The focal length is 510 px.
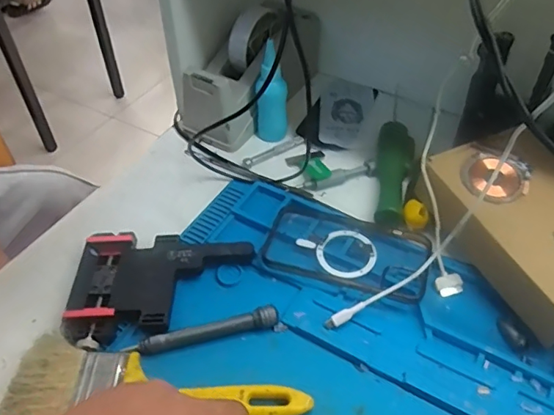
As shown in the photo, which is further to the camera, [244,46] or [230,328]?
[244,46]

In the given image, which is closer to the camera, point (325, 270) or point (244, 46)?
point (325, 270)

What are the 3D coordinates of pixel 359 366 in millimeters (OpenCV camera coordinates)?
(66, 128, 408)

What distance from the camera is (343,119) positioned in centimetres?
63.0

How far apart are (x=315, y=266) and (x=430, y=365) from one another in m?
0.129

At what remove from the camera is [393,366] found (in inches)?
15.82

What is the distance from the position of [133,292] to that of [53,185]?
48.2cm

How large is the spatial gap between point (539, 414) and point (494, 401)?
3.3 centimetres

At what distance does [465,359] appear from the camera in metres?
0.406

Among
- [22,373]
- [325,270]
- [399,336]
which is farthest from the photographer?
[325,270]

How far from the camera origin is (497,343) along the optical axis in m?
0.414

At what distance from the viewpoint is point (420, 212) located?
49.5 centimetres

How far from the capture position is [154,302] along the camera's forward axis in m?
0.431

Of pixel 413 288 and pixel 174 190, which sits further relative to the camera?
pixel 174 190

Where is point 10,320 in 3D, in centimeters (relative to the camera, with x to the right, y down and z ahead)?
(-23.4, 9.9, 45.0)

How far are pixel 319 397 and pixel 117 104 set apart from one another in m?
1.740

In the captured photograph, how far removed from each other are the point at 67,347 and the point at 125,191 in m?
0.191

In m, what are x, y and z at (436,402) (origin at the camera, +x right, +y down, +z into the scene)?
(0.121, 0.149, 0.384)

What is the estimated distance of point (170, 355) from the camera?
0.418 m

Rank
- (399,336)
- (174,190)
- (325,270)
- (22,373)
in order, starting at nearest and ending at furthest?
(22,373) → (399,336) → (325,270) → (174,190)

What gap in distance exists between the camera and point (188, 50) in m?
0.577

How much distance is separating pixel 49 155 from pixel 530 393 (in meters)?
1.709

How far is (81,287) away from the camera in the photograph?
44.7 cm
